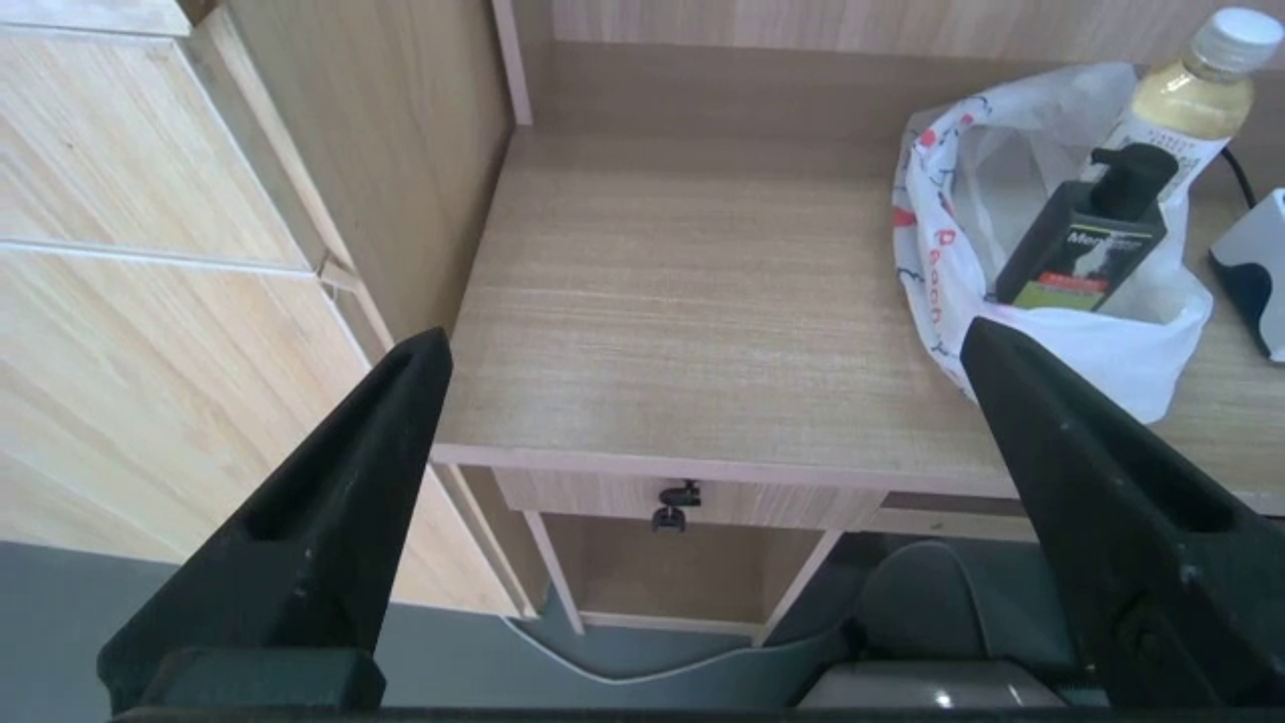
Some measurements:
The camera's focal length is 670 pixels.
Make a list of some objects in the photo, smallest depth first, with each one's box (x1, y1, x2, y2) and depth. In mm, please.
- wooden cabinet: [0, 0, 548, 617]; 328 mm
- wooden cabinet: [434, 0, 1285, 643]; 456 mm
- small black clamp: [651, 480, 701, 532]; 473 mm
- white plastic bag: [893, 64, 1213, 424]; 554 mm

